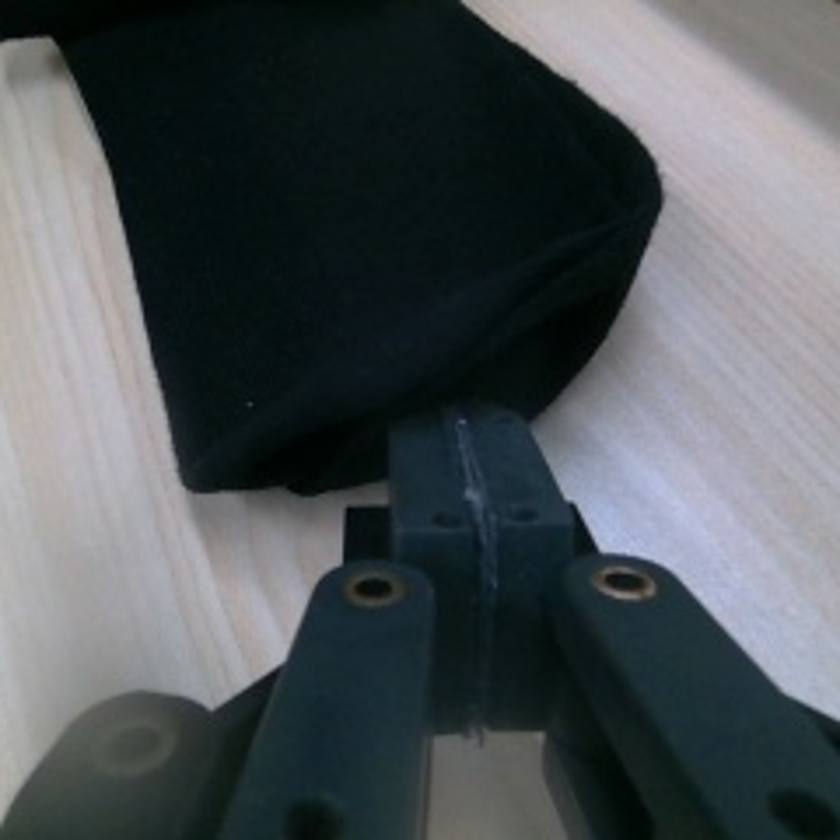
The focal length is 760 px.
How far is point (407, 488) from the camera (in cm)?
7.5
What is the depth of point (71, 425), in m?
0.13
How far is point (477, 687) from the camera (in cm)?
6.9
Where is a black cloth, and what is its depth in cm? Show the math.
Pixel: (386, 197)
Edges: (133, 262), (566, 81)
Span in pixels = sqrt((566 - 133)^2 + (262 - 81)^2) = 469 px
Actual span: about 8.4 cm
Depth = focal length * actual span / span in pixels = 760 * 8.4 / 469 = 13.6 cm
